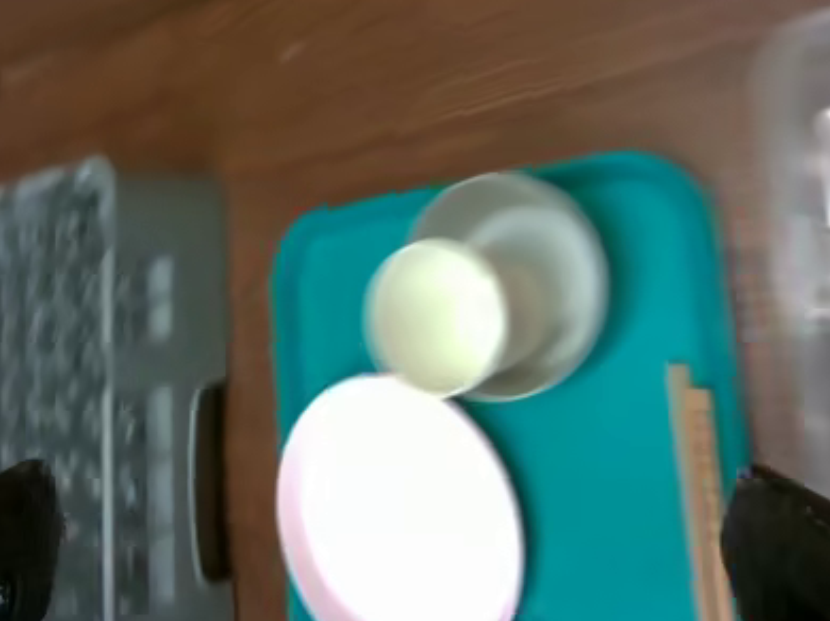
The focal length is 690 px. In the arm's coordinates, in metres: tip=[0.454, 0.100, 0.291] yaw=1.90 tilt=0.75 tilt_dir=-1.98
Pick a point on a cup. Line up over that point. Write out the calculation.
Cup: at (454, 324)
Where the gripper would land: (731, 346)
Offset right in the picture ~ -0.112 m
Offset up in the picture ~ 0.010 m
Picture right, in the arm's axes = (cos(yaw), sin(yaw)) = (cos(1.90), sin(1.90)) = (-0.323, 0.946)
Picture up, in the arm's axes = (-sin(yaw), cos(yaw)) = (-0.946, -0.323)
Move = offset right * picture right + offset up * picture up = -0.112 * (-0.323, 0.946) + 0.010 * (-0.946, -0.323) = (0.027, -0.109) m
New position = tip + move = (0.454, 0.100) + (0.027, -0.109) = (0.481, -0.009) m
Distance to move = sqrt(0.027**2 + (-0.109)**2) = 0.112 m
Already lined up (within 0.02 m)? 0.112 >= 0.02, so no
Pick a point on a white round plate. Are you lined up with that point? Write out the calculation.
White round plate: at (399, 505)
Where the gripper would land: (731, 346)
Offset right in the picture ~ -0.199 m
Offset up in the picture ~ -0.115 m
Picture right, in the arm's axes = (cos(yaw), sin(yaw)) = (cos(1.90), sin(1.90)) = (-0.323, 0.946)
Picture up, in the arm's axes = (-sin(yaw), cos(yaw)) = (-0.946, -0.323)
Move = offset right * picture right + offset up * picture up = -0.199 * (-0.323, 0.946) + (-0.115) * (-0.946, -0.323) = (0.173, -0.151) m
New position = tip + move = (0.454, 0.100) + (0.173, -0.151) = (0.627, -0.051) m
Distance to move = sqrt(0.173**2 + (-0.151)**2) = 0.230 m
Lined up (within 0.02 m)? 0.230 >= 0.02, so no
